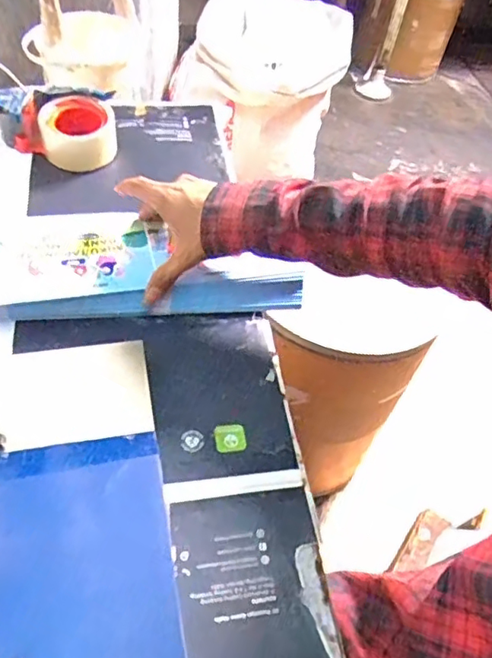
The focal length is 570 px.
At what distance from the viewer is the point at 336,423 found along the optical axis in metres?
1.060

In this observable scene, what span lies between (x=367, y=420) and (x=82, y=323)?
2.157 ft

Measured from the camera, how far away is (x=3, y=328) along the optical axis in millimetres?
527

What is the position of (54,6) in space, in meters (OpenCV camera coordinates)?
(-0.311, -0.523, 0.902)

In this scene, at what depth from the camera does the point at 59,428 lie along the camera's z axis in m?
0.453

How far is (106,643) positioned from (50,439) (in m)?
0.150

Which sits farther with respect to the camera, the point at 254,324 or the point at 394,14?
the point at 394,14

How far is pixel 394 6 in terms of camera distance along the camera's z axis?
7.614ft

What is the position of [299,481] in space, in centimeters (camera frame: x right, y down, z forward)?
(4.5, 12.6, 47.5)

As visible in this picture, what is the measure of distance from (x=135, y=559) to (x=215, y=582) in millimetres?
62

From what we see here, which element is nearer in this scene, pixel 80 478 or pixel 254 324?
pixel 80 478

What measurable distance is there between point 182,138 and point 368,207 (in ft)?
1.300

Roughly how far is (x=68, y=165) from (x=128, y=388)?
346 millimetres

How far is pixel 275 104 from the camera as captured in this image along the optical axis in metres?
1.318

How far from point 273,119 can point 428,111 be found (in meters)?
1.486

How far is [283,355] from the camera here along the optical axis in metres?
0.903

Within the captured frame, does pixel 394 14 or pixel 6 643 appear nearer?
pixel 6 643

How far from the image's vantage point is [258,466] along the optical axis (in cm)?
48.3

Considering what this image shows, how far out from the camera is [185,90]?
55.40 inches

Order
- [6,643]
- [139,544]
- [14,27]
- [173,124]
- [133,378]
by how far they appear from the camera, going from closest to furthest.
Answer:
[6,643] → [139,544] → [133,378] → [173,124] → [14,27]

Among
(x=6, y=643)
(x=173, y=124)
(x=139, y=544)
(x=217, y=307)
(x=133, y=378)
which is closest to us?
(x=6, y=643)

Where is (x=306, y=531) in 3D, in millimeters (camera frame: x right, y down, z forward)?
(47, 158, 451)

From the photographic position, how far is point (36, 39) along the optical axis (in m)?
0.965
